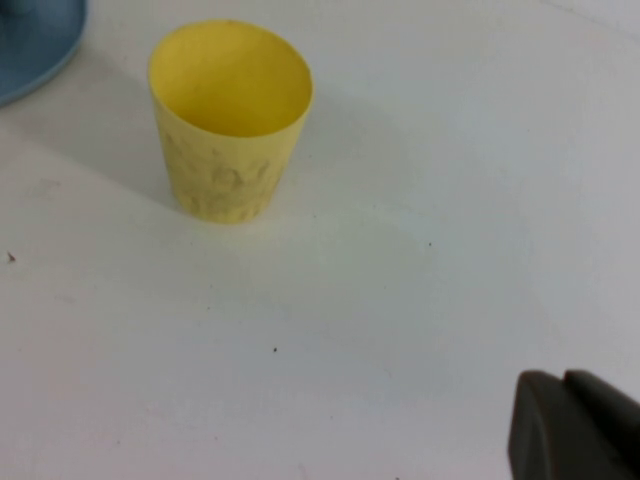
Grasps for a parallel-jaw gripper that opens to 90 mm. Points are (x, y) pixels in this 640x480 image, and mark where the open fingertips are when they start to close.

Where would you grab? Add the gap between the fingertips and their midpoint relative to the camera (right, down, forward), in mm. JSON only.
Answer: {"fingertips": [[135, 106], [316, 133]], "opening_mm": 90, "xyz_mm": [-45, -67, 306]}

